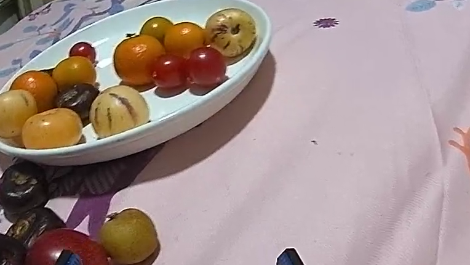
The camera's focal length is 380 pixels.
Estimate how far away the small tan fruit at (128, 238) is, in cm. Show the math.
Actual span ≈ 2.8 cm
Endpoints: (120, 211), (137, 264)
Span in pixels = √((137 − 120)² + (264 − 211)²) = 56 px
Distance = focal length × actual span / span in pixels = 380 × 2.8 / 56 = 19.0 cm
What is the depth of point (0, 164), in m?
0.30
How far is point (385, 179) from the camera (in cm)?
17.7
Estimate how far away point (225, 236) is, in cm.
18.7
